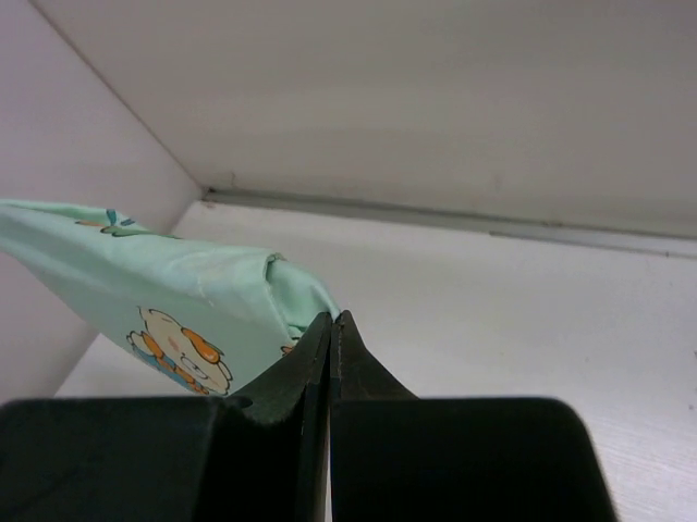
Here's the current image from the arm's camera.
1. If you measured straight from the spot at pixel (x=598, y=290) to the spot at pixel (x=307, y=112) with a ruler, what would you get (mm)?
426
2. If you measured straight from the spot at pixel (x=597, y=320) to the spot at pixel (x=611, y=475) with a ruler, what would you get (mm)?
156
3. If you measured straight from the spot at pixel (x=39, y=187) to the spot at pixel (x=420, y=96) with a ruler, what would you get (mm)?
597
